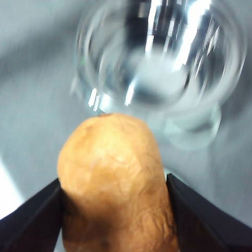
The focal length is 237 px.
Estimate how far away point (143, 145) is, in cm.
10.3
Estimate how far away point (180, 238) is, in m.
0.105
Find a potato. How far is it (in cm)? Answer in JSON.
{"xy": [115, 184], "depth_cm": 9.5}
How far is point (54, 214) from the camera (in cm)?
10.2
